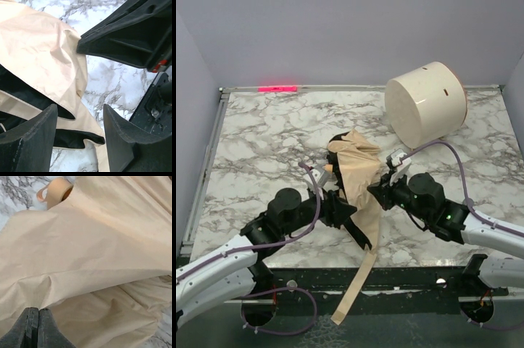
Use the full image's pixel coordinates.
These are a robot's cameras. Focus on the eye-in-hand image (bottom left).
Is it the peach knob at column 57, row 188 or the fabric at column 122, row 232 that's closer to the camera?
fabric

Which is the more distant of the spot at column 43, row 257 and the spot at column 102, row 207?
spot at column 102, row 207

which is nearer, the spot at column 130, row 324 or the spot at column 129, row 264
spot at column 129, row 264

Find the difference in distance from the camera, the spot at column 17, row 199 versus the spot at column 83, row 230. Report lengths in centimetres. Digits only.
19.2

Estimate depth: the spot at column 35, row 180. Report lengths in centimetres. Digits only.
40.3

